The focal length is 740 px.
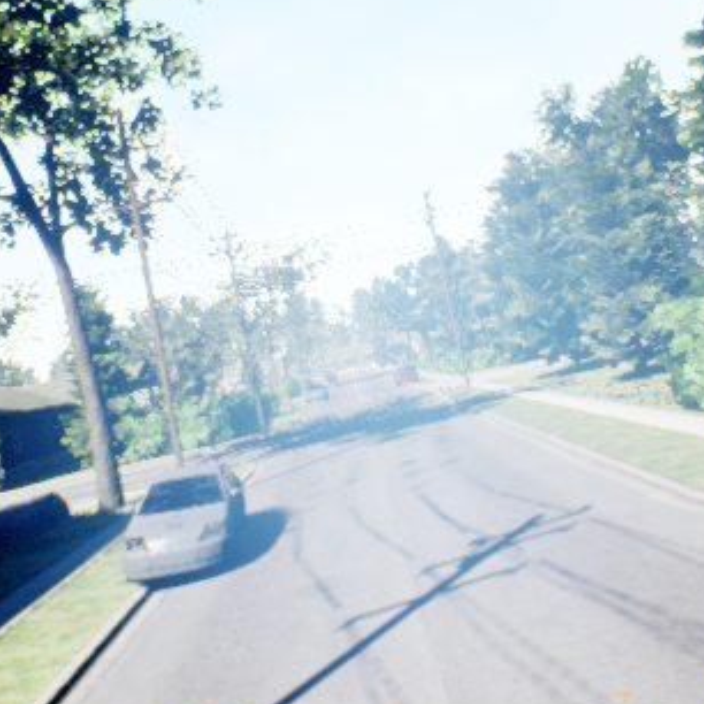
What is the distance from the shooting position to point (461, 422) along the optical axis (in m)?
28.1

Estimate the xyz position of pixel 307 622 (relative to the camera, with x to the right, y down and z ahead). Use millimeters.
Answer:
(-525, 3383, 10025)

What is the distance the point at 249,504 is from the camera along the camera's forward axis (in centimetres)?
2038

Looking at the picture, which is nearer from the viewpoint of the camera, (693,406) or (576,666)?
(576,666)

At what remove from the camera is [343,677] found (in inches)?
317

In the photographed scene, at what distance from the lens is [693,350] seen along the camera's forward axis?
1889cm

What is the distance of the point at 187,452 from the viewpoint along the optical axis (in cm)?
4259

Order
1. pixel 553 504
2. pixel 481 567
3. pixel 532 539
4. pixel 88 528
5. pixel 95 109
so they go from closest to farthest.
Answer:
pixel 481 567, pixel 532 539, pixel 553 504, pixel 88 528, pixel 95 109

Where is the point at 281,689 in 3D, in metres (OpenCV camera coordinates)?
(-0.68, 3.41, 8.18)

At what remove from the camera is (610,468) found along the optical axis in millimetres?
14645

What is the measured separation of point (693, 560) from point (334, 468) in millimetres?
15438

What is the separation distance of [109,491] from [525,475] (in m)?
15.4

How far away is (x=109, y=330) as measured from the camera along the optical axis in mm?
44906

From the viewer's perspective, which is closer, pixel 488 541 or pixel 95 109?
pixel 488 541

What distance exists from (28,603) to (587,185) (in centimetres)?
2372

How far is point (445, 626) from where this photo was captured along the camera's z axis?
8.68m

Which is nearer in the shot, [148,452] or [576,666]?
[576,666]

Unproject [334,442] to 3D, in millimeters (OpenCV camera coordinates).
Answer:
(-580, 3493, 30628)

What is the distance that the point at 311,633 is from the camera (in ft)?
31.4

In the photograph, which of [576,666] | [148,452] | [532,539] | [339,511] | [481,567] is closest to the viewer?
[576,666]

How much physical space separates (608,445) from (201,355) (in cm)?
6174

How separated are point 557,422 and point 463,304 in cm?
4503

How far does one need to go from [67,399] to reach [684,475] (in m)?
53.5
